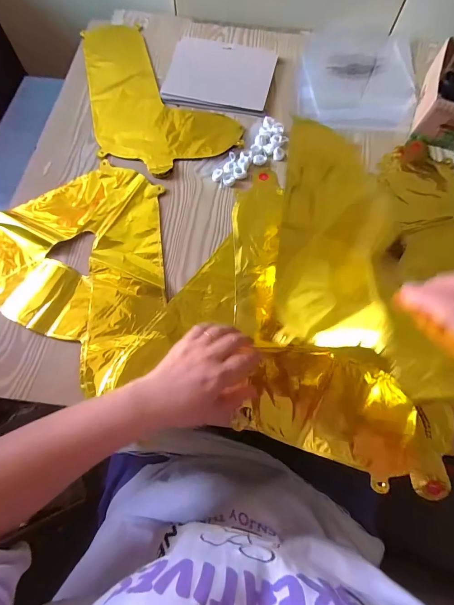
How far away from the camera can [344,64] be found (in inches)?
24.97

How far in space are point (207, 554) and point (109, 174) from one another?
51.3 centimetres

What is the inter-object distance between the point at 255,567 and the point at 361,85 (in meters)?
0.78

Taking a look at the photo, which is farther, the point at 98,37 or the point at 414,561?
the point at 98,37

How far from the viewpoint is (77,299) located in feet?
1.30

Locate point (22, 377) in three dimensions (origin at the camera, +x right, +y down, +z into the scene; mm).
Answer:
(-252, 91, 361)

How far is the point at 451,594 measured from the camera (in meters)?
0.45

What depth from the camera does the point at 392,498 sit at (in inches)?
20.96

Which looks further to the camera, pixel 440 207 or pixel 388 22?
pixel 388 22

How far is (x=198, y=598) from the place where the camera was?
0.20 meters

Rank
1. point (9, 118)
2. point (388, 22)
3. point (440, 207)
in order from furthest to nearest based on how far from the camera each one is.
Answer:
point (388, 22) > point (9, 118) > point (440, 207)

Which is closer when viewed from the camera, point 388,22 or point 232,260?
point 232,260

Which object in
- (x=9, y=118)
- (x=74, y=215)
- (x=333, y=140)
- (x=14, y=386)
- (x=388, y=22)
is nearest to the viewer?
(x=14, y=386)

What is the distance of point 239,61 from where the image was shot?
23.50 inches

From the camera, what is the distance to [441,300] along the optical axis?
0.20m

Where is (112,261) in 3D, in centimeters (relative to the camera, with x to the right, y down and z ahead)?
(-16.5, -5.9, 42.3)

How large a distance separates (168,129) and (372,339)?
1.655ft

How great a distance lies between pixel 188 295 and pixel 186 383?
0.15 metres

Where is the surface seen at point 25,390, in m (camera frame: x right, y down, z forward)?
(-0.244, 0.106, 0.356)

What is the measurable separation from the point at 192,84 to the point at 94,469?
2.873 ft

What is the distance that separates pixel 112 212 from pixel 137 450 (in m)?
0.38

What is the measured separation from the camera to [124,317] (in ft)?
1.29

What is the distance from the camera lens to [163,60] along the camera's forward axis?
600mm
